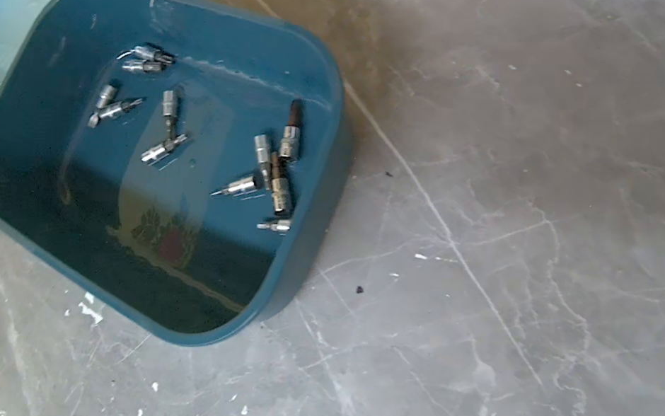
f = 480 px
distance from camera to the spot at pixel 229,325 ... 22.8 cm
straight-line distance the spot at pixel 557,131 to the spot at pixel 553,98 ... 1.9 cm
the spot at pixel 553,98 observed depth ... 27.0 cm
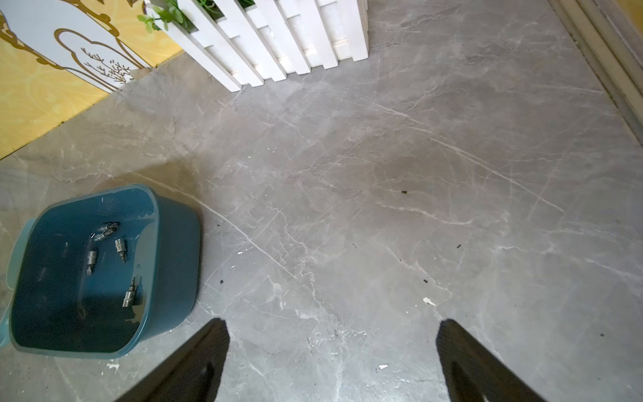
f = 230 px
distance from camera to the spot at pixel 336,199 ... 24.8 cm
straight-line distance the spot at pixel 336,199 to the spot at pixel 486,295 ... 15.5 cm
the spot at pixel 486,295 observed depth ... 18.9 cm
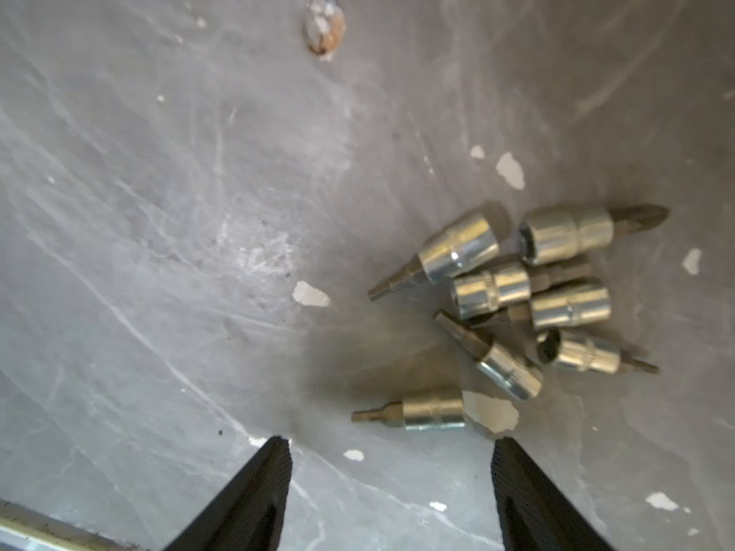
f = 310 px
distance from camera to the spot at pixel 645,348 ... 8.6 cm
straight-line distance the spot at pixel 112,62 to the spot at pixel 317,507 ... 13.9 cm
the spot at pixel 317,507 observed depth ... 11.8 cm
